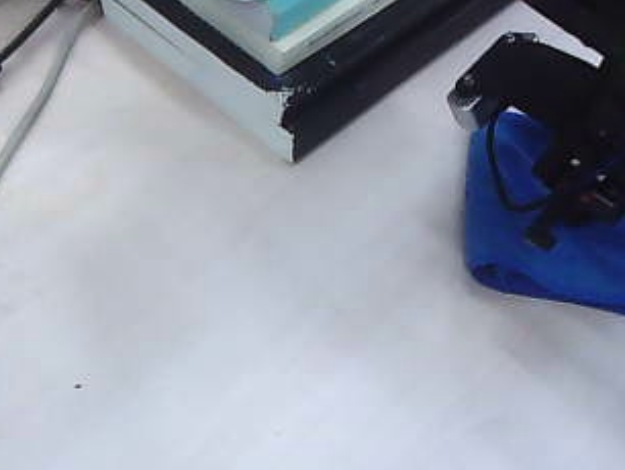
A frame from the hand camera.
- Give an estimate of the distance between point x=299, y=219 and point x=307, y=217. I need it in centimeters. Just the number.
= 0.6
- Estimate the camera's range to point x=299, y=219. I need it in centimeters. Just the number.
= 64.4
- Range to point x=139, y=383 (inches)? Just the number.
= 21.8
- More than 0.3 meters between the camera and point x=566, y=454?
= yes
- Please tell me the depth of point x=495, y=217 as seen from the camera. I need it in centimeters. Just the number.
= 62.0
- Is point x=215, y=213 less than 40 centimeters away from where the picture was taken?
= no
